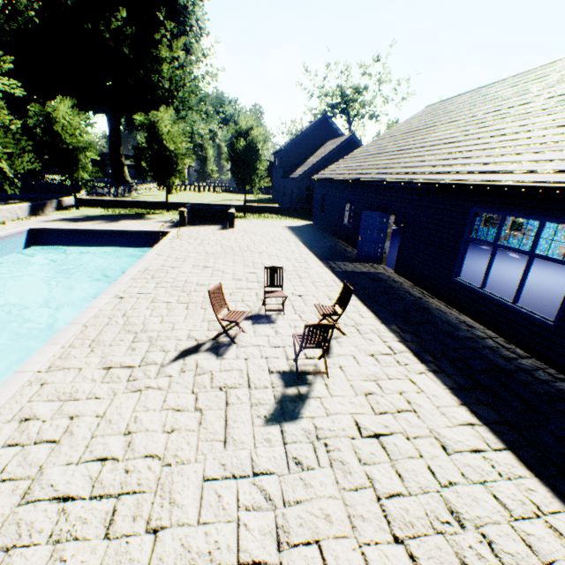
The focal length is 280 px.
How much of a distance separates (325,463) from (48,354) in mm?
5198

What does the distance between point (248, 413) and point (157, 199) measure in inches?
1465

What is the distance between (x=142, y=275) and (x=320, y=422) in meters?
7.81

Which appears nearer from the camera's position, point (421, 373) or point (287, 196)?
point (421, 373)

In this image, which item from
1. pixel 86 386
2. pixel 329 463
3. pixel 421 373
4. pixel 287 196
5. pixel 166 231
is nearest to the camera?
pixel 329 463

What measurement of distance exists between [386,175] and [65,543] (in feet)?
43.6

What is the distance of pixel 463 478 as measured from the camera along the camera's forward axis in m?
3.47

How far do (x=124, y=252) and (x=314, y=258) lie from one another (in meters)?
11.6

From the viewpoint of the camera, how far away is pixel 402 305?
831cm

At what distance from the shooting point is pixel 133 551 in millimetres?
2627

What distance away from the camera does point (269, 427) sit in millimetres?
4008

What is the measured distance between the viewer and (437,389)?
495 cm

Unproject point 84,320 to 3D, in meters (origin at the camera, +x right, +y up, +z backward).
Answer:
(-4.48, -0.87, -6.39)

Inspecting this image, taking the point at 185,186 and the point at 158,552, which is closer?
the point at 158,552

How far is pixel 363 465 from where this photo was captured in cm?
355

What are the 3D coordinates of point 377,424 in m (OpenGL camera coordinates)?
(1.40, -2.09, -4.17)

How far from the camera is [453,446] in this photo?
389 centimetres

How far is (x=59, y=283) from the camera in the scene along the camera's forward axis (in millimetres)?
14625

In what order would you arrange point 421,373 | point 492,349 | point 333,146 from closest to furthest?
point 421,373
point 492,349
point 333,146

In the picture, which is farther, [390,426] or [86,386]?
[86,386]

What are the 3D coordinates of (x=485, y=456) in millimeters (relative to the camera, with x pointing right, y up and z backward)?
(2696, -2320, -3760)

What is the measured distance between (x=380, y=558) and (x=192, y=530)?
183 centimetres

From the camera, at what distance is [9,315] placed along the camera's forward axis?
10555mm
